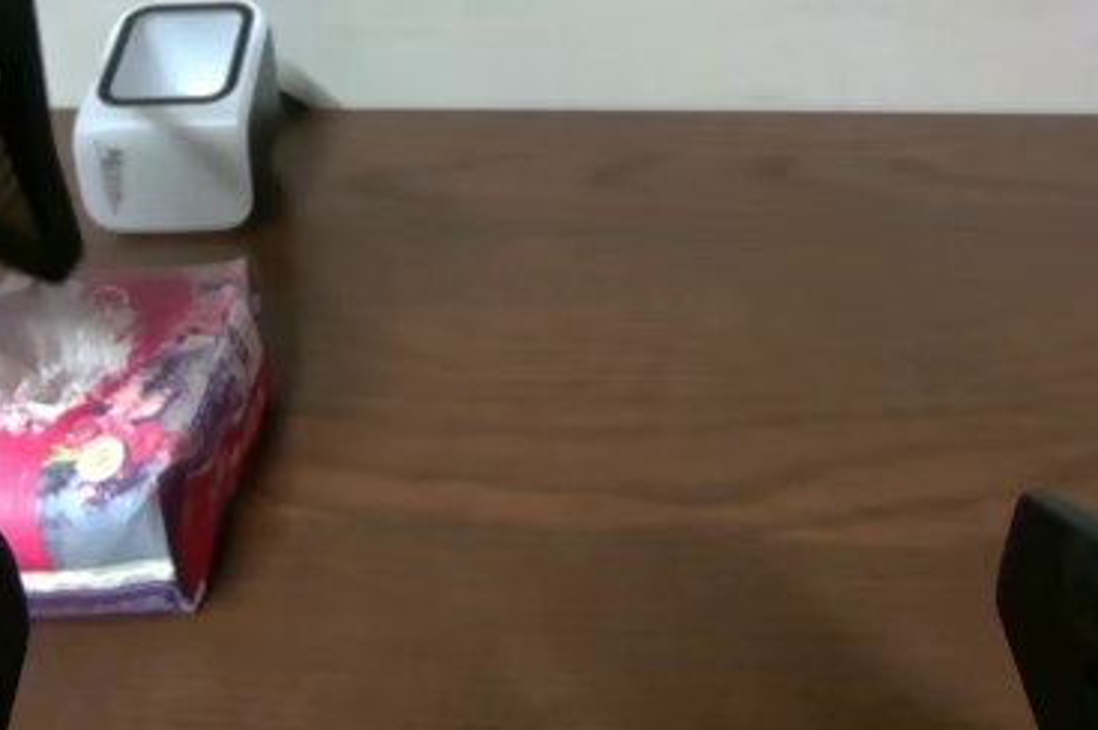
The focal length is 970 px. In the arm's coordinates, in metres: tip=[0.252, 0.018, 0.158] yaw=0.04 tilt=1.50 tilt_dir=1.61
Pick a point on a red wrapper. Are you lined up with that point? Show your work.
Red wrapper: pixel (52, 420)
Going straight down, the gripper lands: below the picture
Gap right in the picture ~ -0.134 m
Gap up in the picture ~ 0.159 m
Picture right, in the arm's axes = (cos(yaw), sin(yaw)) = (cos(0.04), sin(0.04)) = (0.999, 0.040)
Picture up, in the arm's axes = (-sin(yaw), cos(yaw)) = (-0.040, 0.999)
Move = gap right * picture right + gap up * picture up = -0.134 * (0.999, 0.040) + 0.159 * (-0.040, 0.999) = (-0.140, 0.153) m
Target = tip + move = (0.252, 0.018) + (-0.140, 0.153) = (0.112, 0.171) m
Distance to move = sqrt((-0.140)**2 + 0.153**2) = 0.207 m
Lined up (within 0.02 m)? 0.207 >= 0.02, so no
